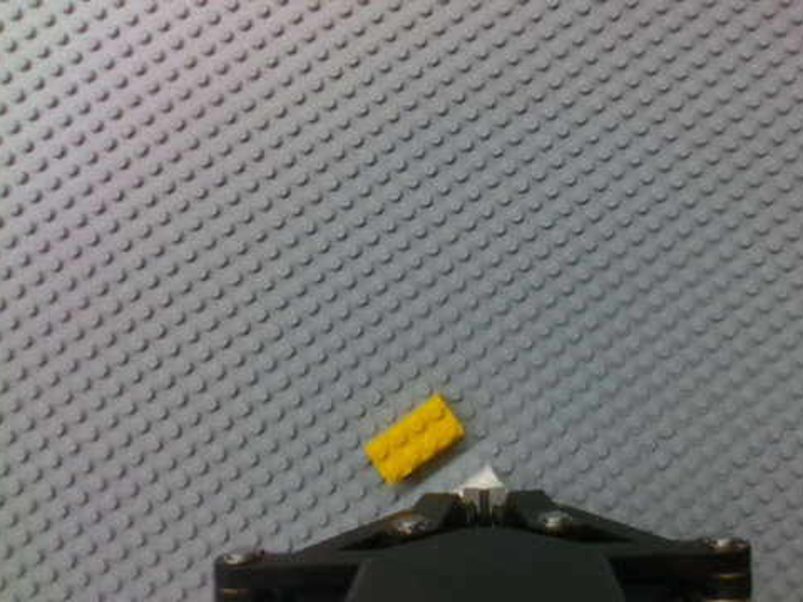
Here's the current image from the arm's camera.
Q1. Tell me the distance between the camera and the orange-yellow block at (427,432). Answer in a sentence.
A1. Its depth is about 26.6 centimeters.

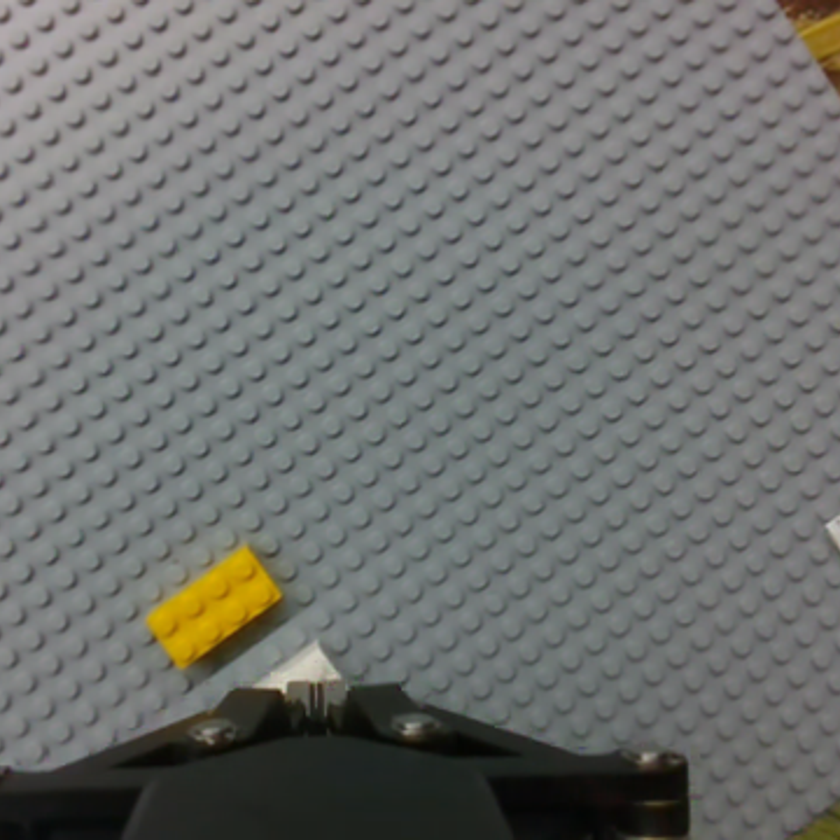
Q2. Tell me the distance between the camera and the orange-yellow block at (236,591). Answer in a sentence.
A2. Its depth is about 27.0 centimeters.

